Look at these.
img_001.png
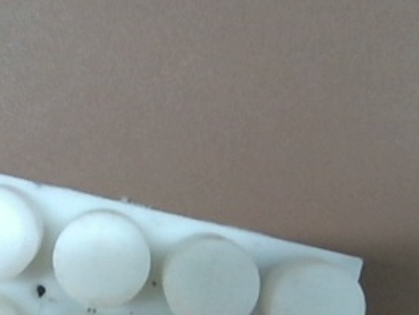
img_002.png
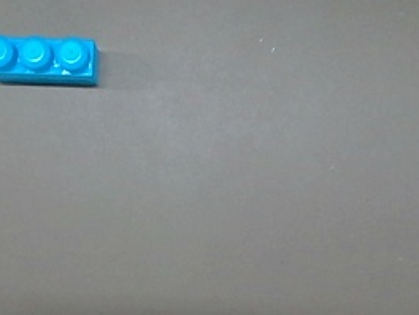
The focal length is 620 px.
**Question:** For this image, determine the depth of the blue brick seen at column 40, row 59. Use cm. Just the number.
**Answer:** 51.3

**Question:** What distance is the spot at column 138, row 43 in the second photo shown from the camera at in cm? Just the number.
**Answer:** 57.1

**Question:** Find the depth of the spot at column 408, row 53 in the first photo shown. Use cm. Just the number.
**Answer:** 20.5

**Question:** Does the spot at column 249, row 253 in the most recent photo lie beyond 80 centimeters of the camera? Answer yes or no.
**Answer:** no

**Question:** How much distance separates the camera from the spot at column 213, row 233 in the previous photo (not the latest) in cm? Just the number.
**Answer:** 19.0

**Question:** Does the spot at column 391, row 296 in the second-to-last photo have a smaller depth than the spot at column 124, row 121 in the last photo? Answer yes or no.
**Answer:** yes

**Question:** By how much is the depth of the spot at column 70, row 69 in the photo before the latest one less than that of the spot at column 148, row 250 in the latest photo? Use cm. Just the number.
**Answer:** 37.2

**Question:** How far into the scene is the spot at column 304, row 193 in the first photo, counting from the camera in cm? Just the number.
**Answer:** 19.9

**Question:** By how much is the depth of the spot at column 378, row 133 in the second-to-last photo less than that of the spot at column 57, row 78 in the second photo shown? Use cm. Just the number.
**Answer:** 33.5

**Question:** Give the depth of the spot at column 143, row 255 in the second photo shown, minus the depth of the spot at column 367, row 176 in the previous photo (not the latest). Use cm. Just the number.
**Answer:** 35.7

